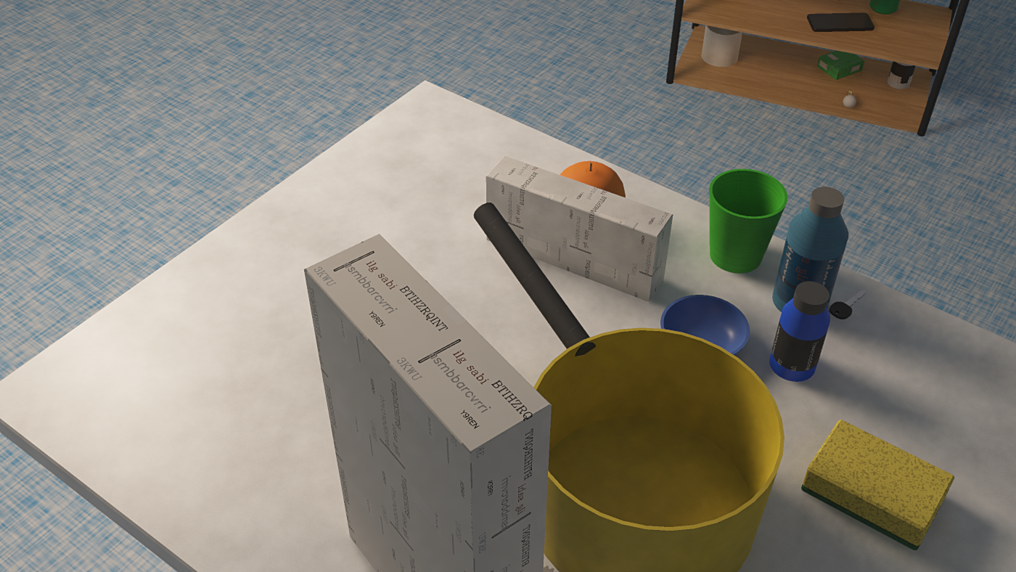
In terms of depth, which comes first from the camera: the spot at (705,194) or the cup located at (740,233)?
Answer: the cup located at (740,233)
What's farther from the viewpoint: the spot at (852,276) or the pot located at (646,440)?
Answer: the spot at (852,276)
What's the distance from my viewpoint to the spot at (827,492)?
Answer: 936 millimeters
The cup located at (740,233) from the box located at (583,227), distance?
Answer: 157 millimeters
